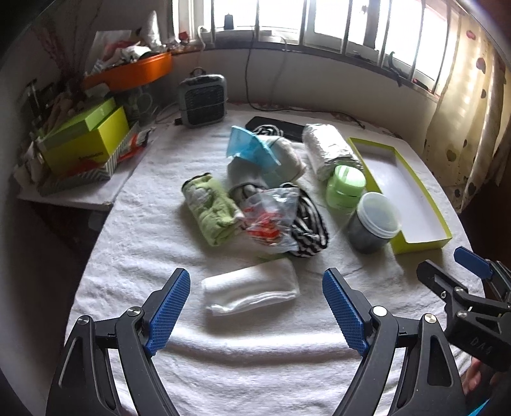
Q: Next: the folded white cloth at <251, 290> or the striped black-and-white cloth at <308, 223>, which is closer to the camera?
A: the folded white cloth
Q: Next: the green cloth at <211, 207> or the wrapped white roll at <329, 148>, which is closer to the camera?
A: the green cloth
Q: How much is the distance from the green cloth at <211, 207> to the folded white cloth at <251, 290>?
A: about 11.7 centimetres
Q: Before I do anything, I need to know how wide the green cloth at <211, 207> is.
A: about 5.6 centimetres
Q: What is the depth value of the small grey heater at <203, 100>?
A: about 39.0 centimetres
